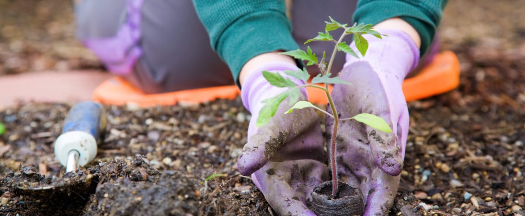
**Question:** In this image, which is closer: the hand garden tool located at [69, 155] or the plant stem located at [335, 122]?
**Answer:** the plant stem

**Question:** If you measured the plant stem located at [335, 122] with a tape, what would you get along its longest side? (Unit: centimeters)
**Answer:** around 14.0 centimeters

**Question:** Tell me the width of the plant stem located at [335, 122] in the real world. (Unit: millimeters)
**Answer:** around 4 millimeters

